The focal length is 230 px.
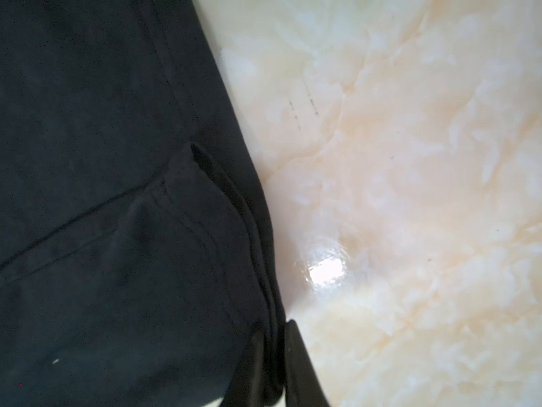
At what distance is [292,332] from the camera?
0.084m

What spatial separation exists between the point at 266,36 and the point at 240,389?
129 mm

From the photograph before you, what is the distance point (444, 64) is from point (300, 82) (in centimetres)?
7.3

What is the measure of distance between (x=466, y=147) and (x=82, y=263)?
0.654 feet

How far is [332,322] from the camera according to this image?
0.125 m

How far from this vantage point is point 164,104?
10.6cm

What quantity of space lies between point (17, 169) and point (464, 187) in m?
0.220

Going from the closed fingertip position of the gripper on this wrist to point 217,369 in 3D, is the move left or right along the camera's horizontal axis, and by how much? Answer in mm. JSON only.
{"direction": "left", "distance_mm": 28}

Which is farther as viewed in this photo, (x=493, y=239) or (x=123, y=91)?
(x=493, y=239)

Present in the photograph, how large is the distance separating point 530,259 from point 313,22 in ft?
0.554

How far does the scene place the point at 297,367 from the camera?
0.068 meters

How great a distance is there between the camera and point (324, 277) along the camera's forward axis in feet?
0.400

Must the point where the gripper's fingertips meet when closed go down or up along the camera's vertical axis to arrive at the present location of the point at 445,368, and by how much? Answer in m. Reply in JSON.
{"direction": "down", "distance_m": 0.040}

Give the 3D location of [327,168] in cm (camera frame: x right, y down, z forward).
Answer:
(2.9, -1.6, 11.6)

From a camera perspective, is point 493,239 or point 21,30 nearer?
point 21,30

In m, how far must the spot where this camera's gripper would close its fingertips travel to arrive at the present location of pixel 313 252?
0.043

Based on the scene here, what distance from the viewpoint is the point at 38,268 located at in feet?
0.355

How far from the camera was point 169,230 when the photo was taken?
11.2cm

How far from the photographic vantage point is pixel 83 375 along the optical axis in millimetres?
113

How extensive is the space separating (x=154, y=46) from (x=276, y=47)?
55 mm

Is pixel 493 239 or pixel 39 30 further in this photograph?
pixel 493 239

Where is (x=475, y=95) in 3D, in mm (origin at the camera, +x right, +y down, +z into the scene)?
(104, -52, 116)

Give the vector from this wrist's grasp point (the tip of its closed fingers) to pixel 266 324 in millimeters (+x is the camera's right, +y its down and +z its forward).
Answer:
(-2, 5, 16)

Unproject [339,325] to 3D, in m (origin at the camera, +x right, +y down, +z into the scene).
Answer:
(0.038, 0.063, 0.125)

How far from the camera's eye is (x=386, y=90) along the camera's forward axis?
0.371ft
